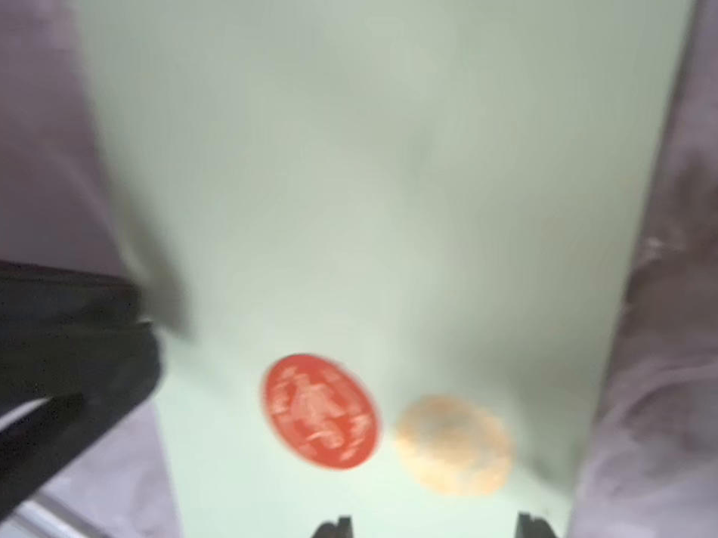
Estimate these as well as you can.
depth of the red seal (meters) = 0.12
breadth of the red seal (meters) = 0.03
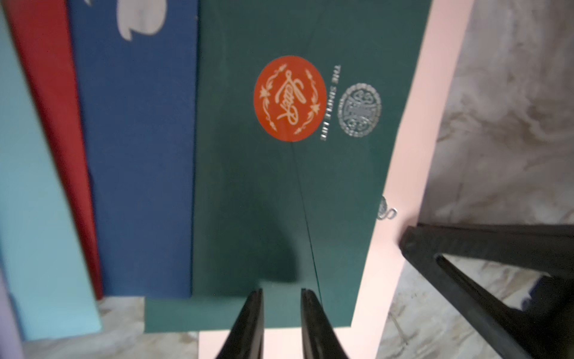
depth of the orange round seal (meters) = 0.08
breadth of the orange round seal (meters) = 0.03
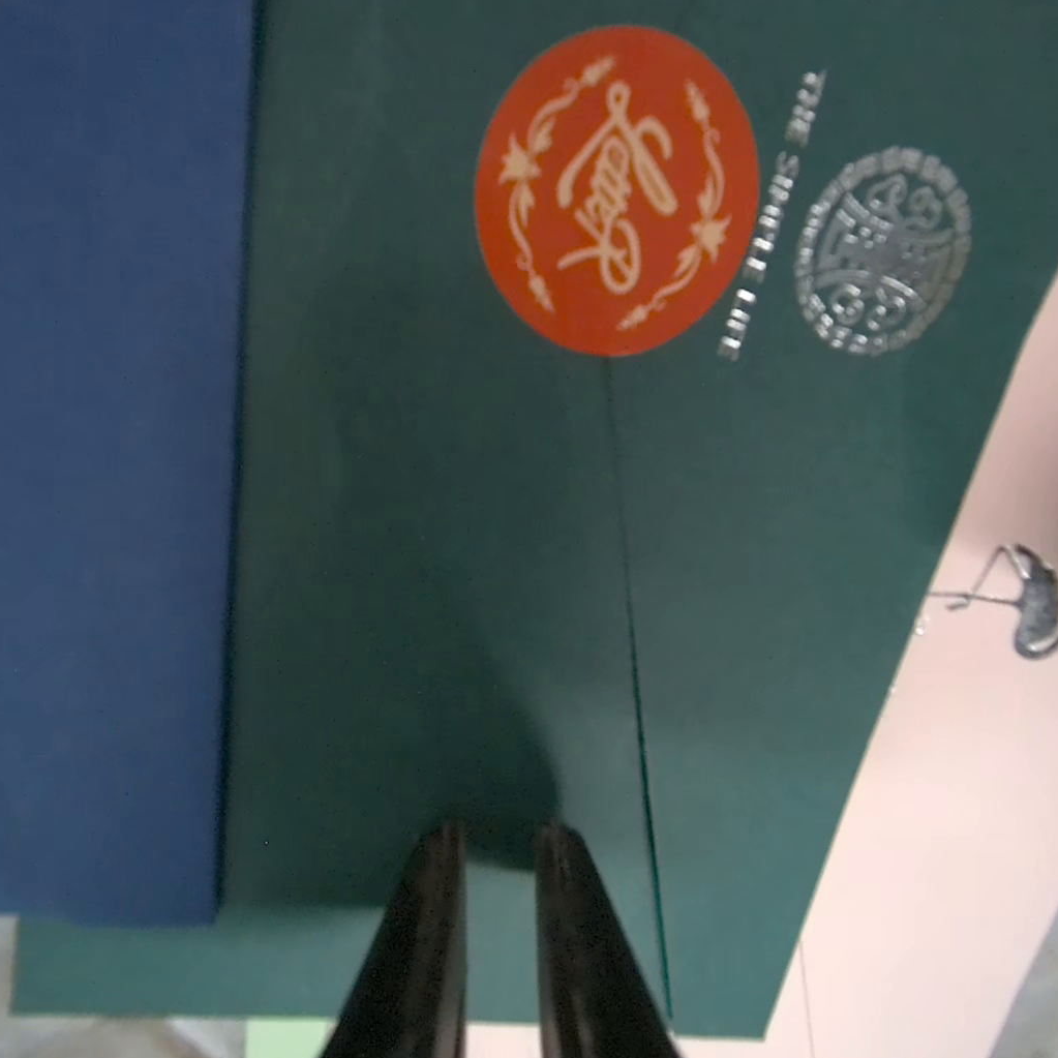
depth of the orange round seal (meters) = 0.07
